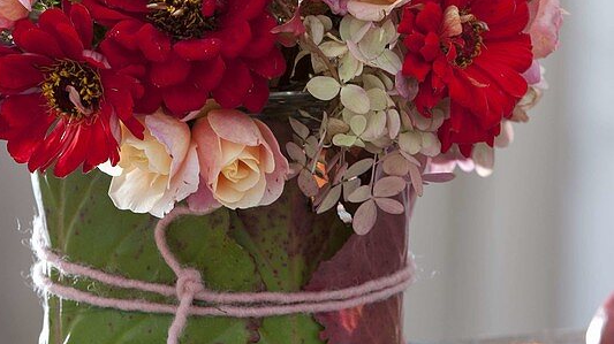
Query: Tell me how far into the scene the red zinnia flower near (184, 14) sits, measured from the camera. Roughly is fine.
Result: 869 millimeters.
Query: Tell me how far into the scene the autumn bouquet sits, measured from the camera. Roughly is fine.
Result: 861 millimeters.
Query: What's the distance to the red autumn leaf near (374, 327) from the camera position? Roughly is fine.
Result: 939 millimeters.
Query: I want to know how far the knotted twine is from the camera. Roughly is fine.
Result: 916 millimeters.
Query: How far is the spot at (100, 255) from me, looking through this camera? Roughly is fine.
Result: 927 millimeters.
